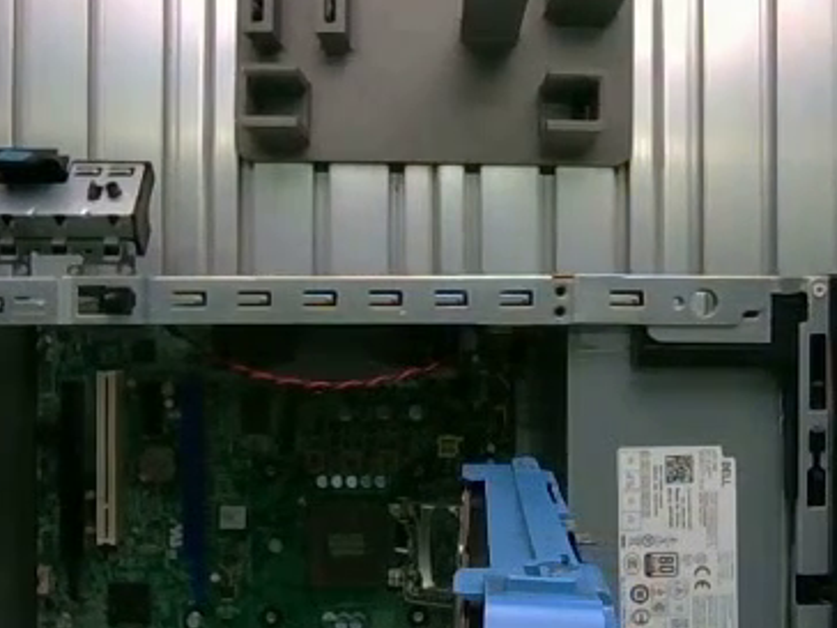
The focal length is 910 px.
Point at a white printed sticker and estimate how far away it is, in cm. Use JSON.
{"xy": [681, 541], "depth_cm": 32.5}
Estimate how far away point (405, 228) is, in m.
0.481
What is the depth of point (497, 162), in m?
0.478
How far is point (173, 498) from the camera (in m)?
0.459
